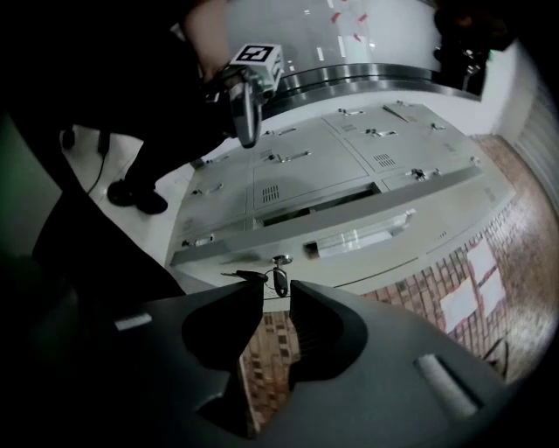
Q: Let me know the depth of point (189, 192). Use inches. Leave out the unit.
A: 28.3
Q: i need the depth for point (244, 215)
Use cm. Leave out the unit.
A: 47.7
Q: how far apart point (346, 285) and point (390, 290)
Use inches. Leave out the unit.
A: 26.3
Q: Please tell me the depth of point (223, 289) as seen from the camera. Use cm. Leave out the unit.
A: 8.8
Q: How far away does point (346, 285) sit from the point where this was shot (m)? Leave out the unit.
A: 0.280
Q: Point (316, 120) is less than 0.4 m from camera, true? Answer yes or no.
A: No.
